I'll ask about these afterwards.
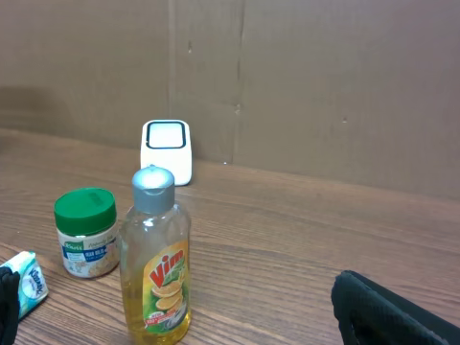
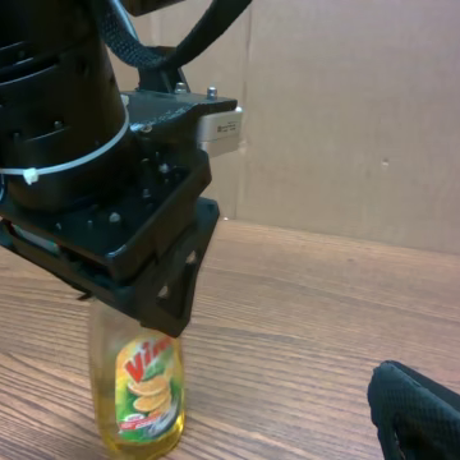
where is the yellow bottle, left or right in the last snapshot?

Left.

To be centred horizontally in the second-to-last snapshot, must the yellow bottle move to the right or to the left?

Right.

